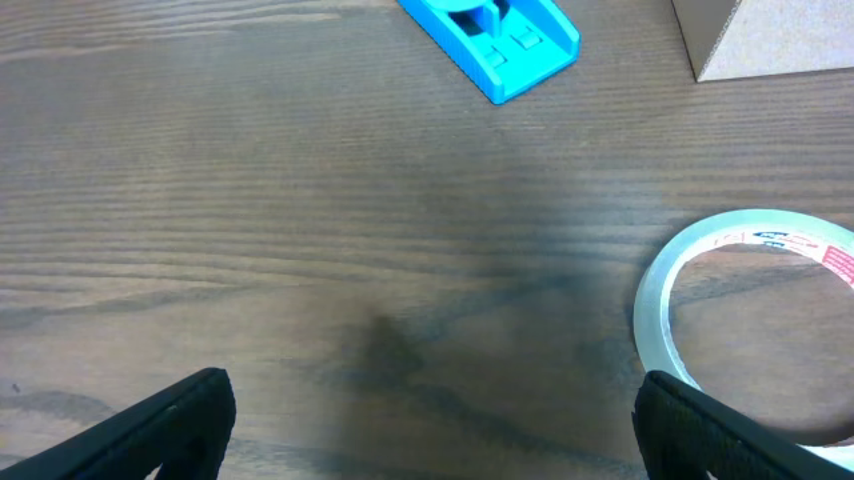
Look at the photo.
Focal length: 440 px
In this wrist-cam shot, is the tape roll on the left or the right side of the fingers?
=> right
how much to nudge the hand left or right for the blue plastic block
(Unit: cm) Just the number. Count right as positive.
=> +4.3
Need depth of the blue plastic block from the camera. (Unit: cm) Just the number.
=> 22.7
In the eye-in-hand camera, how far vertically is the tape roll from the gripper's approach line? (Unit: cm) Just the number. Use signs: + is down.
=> -0.4
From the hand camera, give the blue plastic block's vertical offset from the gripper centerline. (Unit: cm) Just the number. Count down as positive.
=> -6.7
